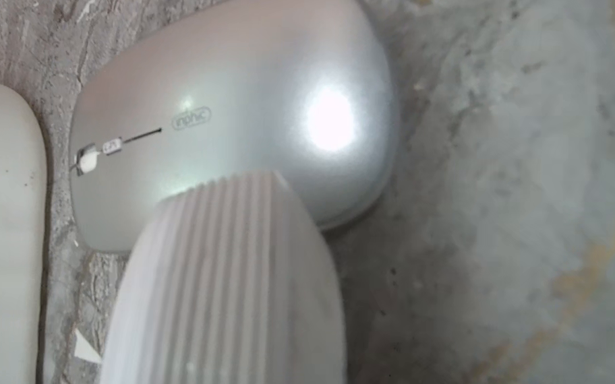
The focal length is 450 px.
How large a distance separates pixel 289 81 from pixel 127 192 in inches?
1.97

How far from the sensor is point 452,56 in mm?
102

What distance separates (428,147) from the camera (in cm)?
10.4

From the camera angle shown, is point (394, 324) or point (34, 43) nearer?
point (394, 324)

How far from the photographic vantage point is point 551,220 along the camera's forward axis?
95 millimetres

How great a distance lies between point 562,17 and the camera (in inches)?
3.72

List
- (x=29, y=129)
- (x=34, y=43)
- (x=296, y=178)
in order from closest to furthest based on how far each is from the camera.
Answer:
(x=296, y=178) < (x=29, y=129) < (x=34, y=43)

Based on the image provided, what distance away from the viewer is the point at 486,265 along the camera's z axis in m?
0.100

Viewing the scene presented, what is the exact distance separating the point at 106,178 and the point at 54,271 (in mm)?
72

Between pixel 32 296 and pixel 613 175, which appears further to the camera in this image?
pixel 32 296

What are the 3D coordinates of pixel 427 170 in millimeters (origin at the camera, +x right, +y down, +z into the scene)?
(23, -4, 104)

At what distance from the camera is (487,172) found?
99 mm

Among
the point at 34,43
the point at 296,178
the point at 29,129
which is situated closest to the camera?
the point at 296,178

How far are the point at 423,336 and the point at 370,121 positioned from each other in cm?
4.4

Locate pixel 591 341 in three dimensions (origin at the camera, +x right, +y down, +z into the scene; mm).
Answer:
(45, 23, 94)

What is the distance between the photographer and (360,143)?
3.50 inches

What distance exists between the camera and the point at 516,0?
97 mm

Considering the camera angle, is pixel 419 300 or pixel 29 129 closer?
pixel 419 300

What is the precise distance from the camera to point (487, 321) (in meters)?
0.100

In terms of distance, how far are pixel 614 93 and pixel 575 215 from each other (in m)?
0.020

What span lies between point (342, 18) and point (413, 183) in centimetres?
3.6

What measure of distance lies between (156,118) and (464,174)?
2.62 inches

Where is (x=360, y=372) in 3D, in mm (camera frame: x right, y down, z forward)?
(10, 37, 110)
